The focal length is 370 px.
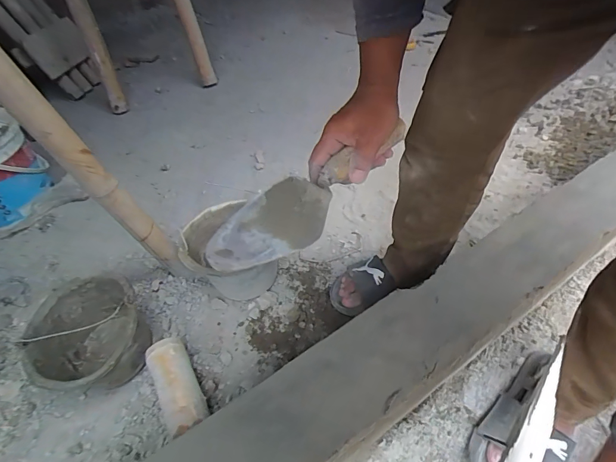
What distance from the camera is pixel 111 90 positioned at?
1673 millimetres

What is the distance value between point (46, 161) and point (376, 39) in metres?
1.216

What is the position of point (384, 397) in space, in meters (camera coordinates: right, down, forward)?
(0.105, 0.228, 0.512)

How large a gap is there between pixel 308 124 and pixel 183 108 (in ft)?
1.940

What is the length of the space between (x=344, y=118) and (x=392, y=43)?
0.306 feet

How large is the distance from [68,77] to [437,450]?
2034 millimetres

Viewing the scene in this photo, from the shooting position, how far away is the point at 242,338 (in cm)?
84.2

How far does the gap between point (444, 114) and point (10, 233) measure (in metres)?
1.229

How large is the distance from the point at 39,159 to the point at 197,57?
0.885m

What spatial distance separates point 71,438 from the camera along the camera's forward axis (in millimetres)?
716

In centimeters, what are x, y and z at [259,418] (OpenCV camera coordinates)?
(-6.6, 25.3, 50.6)

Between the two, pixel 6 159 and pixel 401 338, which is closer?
pixel 401 338

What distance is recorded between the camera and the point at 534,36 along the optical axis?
0.435m

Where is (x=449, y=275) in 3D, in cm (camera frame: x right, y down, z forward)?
(24.5, 7.8, 64.7)

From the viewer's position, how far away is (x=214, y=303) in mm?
915

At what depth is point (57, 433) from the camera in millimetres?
726

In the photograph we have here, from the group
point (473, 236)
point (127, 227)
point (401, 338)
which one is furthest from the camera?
point (473, 236)

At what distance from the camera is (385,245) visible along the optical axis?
1.021 meters

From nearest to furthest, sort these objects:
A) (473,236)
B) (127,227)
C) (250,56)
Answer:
(127,227), (473,236), (250,56)

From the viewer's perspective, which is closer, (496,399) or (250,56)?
(496,399)

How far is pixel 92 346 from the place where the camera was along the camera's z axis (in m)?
0.850

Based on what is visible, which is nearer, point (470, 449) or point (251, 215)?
point (251, 215)

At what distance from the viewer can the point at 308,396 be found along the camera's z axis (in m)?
0.525
